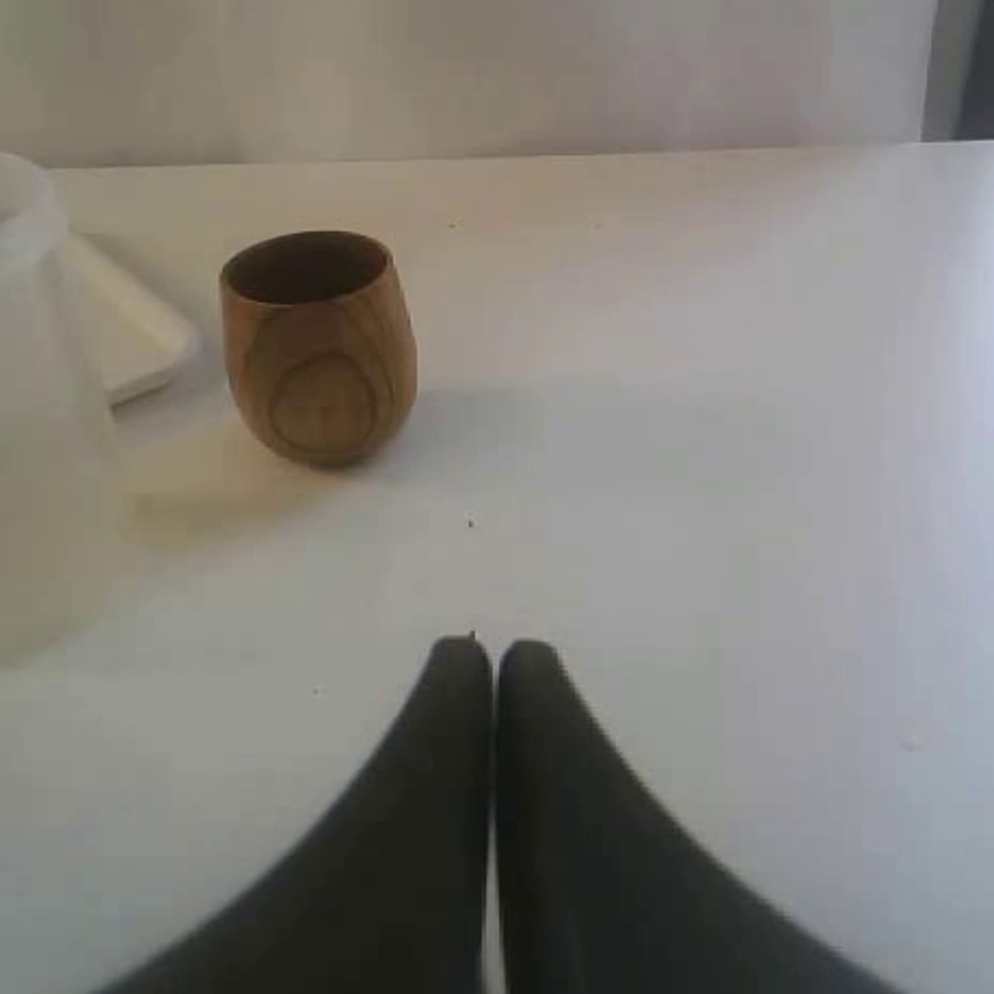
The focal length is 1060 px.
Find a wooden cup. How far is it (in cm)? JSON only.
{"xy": [316, 320], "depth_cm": 41.3}
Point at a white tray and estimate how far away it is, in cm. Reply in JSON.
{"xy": [139, 338], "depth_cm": 57.7}
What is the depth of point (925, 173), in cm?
70.1
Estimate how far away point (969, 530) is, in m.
0.40
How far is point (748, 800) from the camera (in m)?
0.31
